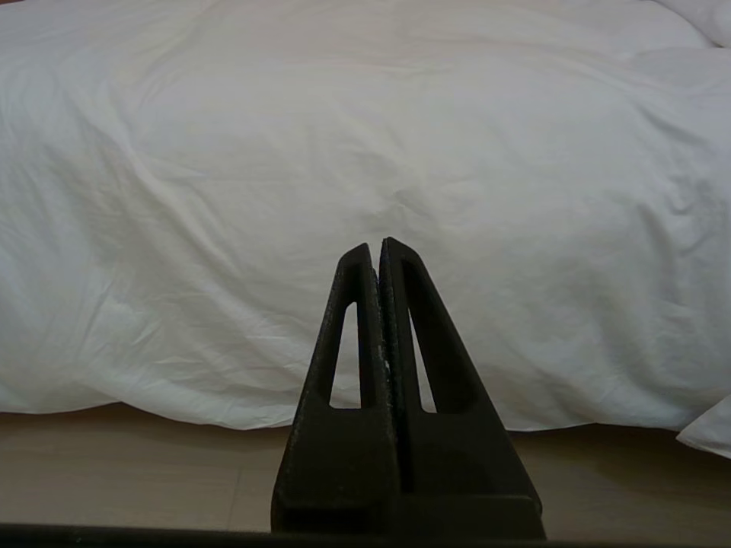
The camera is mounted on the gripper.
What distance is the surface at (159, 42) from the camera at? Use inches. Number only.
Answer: 25.7
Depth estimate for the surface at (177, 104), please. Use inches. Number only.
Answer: 21.1
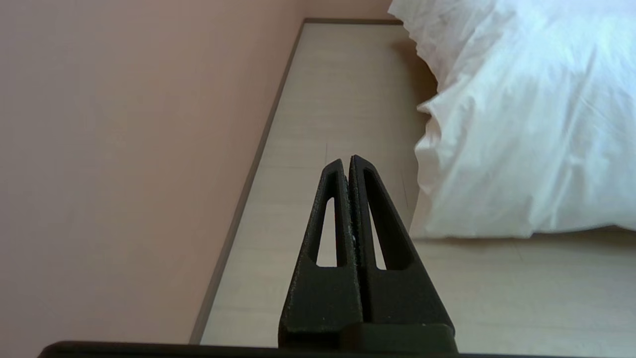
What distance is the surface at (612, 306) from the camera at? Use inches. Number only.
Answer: 31.8
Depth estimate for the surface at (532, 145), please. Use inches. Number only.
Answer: 27.4
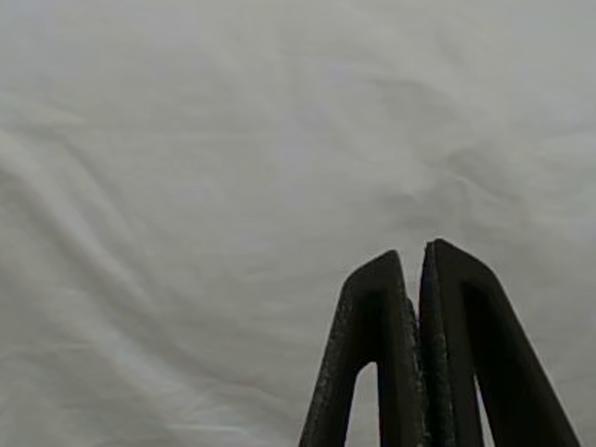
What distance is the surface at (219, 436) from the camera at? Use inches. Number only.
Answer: 22.7
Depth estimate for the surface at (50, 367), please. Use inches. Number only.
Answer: 23.2
